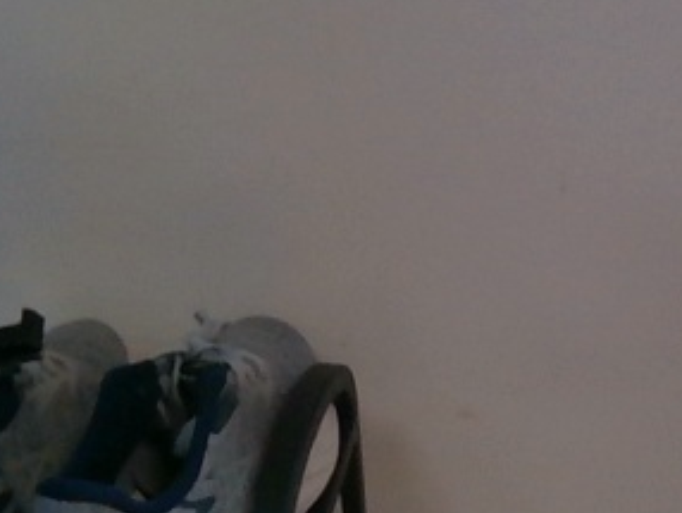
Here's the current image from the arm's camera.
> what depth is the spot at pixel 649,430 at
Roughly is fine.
Around 23 in
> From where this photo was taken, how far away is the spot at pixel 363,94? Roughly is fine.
Around 21 in
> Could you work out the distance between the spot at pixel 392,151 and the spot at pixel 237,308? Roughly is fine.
Around 5 in
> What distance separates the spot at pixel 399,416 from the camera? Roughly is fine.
Around 24 in
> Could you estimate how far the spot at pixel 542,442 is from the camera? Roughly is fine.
Around 24 in
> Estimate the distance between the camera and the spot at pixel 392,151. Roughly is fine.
Around 21 in
